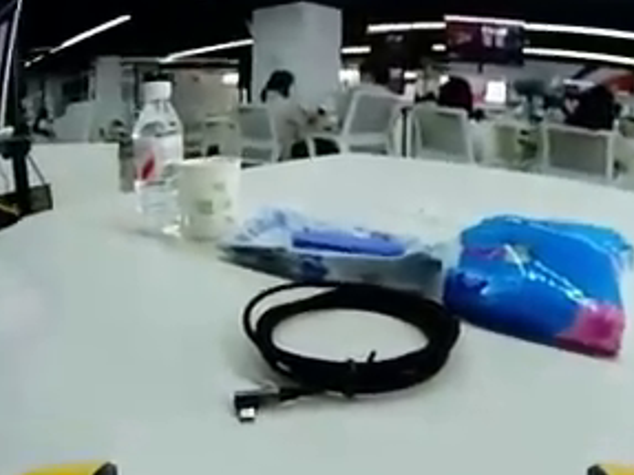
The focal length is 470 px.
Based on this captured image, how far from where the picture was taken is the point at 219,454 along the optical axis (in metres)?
0.192

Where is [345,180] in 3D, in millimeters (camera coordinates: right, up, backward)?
(54, 109, -878)

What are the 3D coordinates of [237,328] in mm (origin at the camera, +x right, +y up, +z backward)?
(-54, -61, -312)

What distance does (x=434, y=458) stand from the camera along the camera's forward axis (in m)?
0.187

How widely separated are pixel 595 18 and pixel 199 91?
4.573 meters

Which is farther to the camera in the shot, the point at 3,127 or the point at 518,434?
the point at 3,127

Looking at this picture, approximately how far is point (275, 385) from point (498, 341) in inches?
5.84

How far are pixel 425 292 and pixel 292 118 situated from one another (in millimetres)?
3365

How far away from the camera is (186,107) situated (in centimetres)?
502.3

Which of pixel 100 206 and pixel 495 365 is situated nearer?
pixel 495 365

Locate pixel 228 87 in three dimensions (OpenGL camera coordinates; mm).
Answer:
(-1037, 1756, -5201)

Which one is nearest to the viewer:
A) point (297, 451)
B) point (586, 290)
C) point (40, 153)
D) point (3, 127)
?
point (297, 451)

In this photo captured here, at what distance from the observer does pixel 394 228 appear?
54.5 cm

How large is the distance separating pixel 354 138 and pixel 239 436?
2.901 meters

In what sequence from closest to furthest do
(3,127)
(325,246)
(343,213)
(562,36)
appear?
(325,246)
(343,213)
(3,127)
(562,36)

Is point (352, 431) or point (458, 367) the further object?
point (458, 367)

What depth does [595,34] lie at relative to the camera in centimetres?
418.2

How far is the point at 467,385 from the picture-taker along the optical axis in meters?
0.241

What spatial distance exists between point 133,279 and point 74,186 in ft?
6.078

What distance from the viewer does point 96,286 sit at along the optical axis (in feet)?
1.256

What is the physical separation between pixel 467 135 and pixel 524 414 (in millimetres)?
2568

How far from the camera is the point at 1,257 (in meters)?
0.460

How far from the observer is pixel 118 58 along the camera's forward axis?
4.956m
